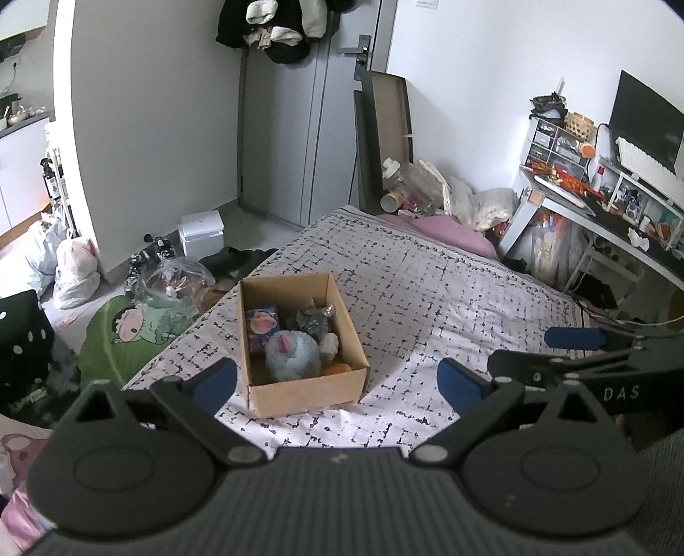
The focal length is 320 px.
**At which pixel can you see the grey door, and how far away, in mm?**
299,127, 1402 mm

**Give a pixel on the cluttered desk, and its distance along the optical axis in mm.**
599,206, 746 mm

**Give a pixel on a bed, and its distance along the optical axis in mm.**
427,299, 655 mm

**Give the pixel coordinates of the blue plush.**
292,350

